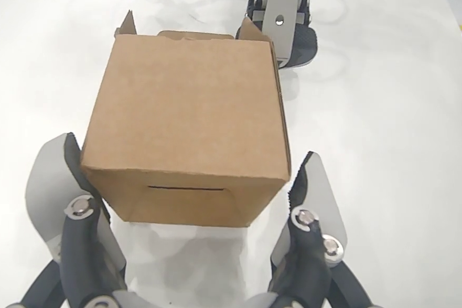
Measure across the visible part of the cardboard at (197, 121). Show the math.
True size ≈ 8.5 cm
Edges: (92, 114), (285, 127)
Apparent size = √((285 - 92)² + (127 - 114)²) = 193 px
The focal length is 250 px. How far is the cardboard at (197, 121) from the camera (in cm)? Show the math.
Distance = focal length · true size / apparent size = 250 · 8.5 / 193 = 11.0 cm
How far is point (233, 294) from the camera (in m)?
0.147
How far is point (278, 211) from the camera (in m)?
0.171
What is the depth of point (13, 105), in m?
0.208
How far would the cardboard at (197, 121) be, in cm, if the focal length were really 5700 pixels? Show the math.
Distance = focal length · true size / apparent size = 5700 · 8.5 / 193 = 251.0 cm
